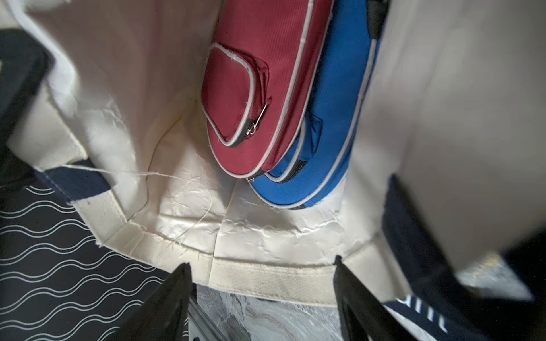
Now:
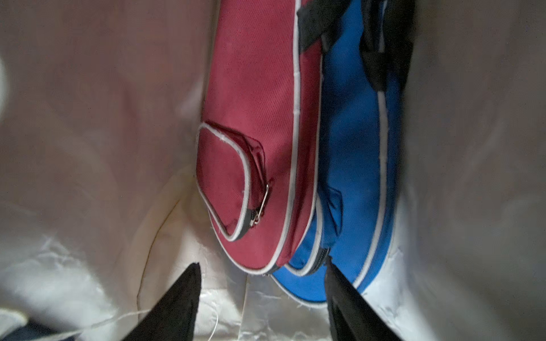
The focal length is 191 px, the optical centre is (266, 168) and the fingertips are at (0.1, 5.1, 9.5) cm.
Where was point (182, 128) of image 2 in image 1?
[195, 45]
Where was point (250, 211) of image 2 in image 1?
[249, 121]
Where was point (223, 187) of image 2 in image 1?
[227, 102]
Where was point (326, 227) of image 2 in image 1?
[305, 145]
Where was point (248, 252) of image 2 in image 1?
[239, 161]
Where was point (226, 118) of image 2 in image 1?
[239, 40]
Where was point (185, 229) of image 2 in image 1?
[186, 141]
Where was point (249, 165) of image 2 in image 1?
[255, 81]
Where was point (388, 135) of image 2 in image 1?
[369, 77]
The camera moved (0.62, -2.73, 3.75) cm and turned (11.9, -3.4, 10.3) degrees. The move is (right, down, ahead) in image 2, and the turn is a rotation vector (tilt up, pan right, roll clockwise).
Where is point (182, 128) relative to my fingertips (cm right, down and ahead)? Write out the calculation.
In image 1: (195, 45)
Lens distortion: small, but non-square pixels can throw off triangulation
Estimated depth ≈ 21.6 cm
Right of the camera ≈ -9.5 cm
Down from the camera ≈ -4.2 cm
Offset = (right, down, depth) − fingertips = (-9.5, -4.2, 21.6) − (0.1, 5.1, 9.5) = (-9.6, -9.3, 12.1) cm
Is that point where the fingertips would close? no
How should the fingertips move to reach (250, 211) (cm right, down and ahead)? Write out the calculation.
In image 1: (249, 121)
Lens distortion: small, but non-square pixels can throw off triangulation
Estimated depth ≈ 14.0 cm
Right of the camera ≈ -1.2 cm
Down from the camera ≈ 3.0 cm
Offset = (right, down, depth) − fingertips = (-1.2, 3.0, 14.0) − (0.1, 5.1, 9.5) = (-1.3, -2.1, 4.5) cm
Is that point where the fingertips would close? no
